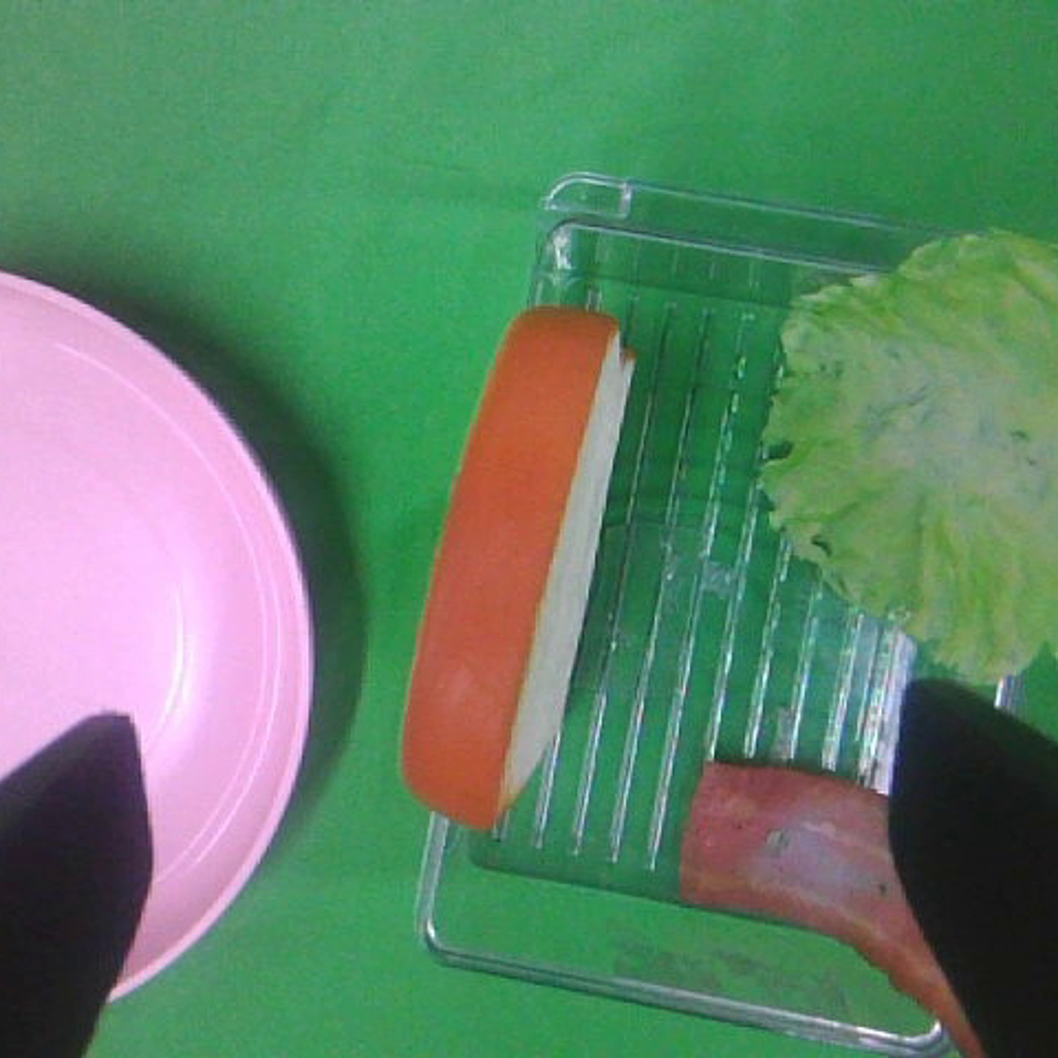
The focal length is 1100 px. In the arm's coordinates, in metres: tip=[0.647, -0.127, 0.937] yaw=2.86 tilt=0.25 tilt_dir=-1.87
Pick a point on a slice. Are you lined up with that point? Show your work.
Slice: pixel (497, 644)
Spot straight below the gripper: (490, 625)
Offset right in the picture ≈ 0.001 m
Offset up in the picture ≈ -0.003 m
Picture right, in the arm's axes = (cos(yaw), sin(yaw)) = (cos(2.86), sin(2.86)) = (-0.961, 0.278)
Picture up, in the arm's axes = (-sin(yaw), cos(yaw)) = (-0.278, -0.961)
Move = offset right · picture right + offset up · picture up = 0.001 · (-0.961, 0.278) + (-0.003) · (-0.278, -0.961) = (0.000, 0.003) m
Target = tip + move = (0.647, -0.127) + (0.000, 0.003) = (0.647, -0.124) m
Length of the move = √(0.000² + 0.003²) = 0.003 m
Lined up (within 0.02 m)? 0.003 < 0.02, so yes
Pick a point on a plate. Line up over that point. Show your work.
Plate: pixel (42, 538)
Spot straight below the gripper: (490, 625)
Offset right in the picture ≈ -0.126 m
Offset up in the picture ≈ -0.007 m (as if seen from straight overhead; perspective puts the point's pixel above the landing spot)
Picture right, in the arm's axes = (cos(yaw), sin(yaw)) = (cos(2.86), sin(2.86)) = (-0.961, 0.278)
Picture up, in the arm's axes = (-sin(yaw), cos(yaw)) = (-0.278, -0.961)
Move = offset right · picture right + offset up · picture up = -0.126 · (-0.961, 0.278) + (-0.007) · (-0.278, -0.961) = (0.123, -0.028) m
Target = tip + move = (0.647, -0.127) + (0.123, -0.028) = (0.770, -0.155) m
Length of the move = √(0.123² + (-0.028)²) = 0.126 m
Lined up before the move (within 0.02 m)? 0.126 ≥ 0.02, so no
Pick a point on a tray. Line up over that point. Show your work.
Tray: pixel (717, 651)
Spot straight below the gripper: (490, 625)
Offset right in the picture ≈ 0.068 m
Offset up in the picture ≈ -0.037 m
Picture right, in the arm's axes = (cos(yaw), sin(yaw)) = (cos(2.86), sin(2.86)) = (-0.961, 0.278)
Picture up, in the arm's axes = (-sin(yaw), cos(yaw)) = (-0.278, -0.961)
Move = offset right · picture right + offset up · picture up = 0.068 · (-0.961, 0.278) + (-0.037) · (-0.278, -0.961) = (-0.055, 0.054) m
Target = tip + move = (0.647, -0.127) + (-0.055, 0.054) = (0.592, -0.073) m
Length of the move = √((-0.055)² + 0.054²) = 0.077 m
Lined up before the move (within 0.02 m)? 0.077 ≥ 0.02, so no
